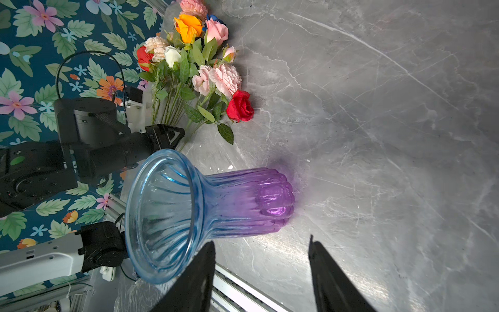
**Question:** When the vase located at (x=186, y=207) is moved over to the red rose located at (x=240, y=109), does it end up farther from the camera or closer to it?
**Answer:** farther

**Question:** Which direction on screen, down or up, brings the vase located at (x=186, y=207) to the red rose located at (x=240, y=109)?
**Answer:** up

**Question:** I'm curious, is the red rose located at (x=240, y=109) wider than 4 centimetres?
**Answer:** yes

